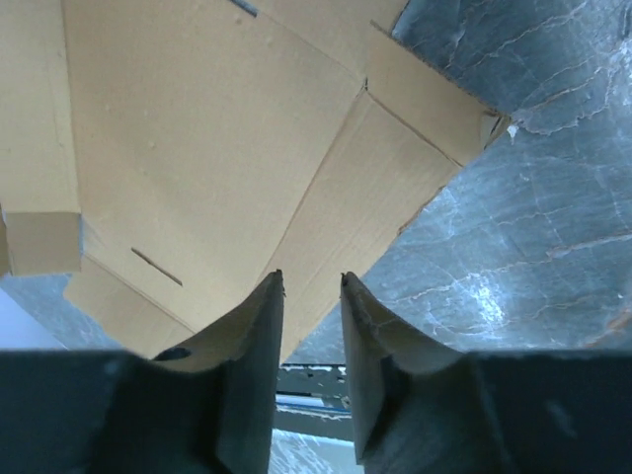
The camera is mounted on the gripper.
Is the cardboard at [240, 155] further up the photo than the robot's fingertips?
yes
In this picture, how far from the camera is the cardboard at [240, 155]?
0.237 m
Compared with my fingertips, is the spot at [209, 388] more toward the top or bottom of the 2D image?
bottom
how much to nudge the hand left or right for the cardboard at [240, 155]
left by 0.044 m
